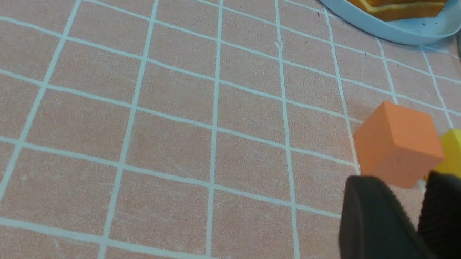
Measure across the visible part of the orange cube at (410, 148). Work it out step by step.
True size ≈ 5.8 cm
Edge pixels: (355, 132), (443, 159)
Size in pixels = √((443 − 355)² + (159 − 132)²) = 92 px
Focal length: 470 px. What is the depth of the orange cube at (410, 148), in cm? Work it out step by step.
Depth = focal length × true size ÷ size in pixels = 470 × 5.8 ÷ 92 = 29.6 cm
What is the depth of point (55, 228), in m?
0.21
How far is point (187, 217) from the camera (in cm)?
24.0
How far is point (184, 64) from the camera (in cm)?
31.6
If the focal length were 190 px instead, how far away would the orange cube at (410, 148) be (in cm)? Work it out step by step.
Depth = focal length × true size ÷ size in pixels = 190 × 5.8 ÷ 92 = 12.0 cm
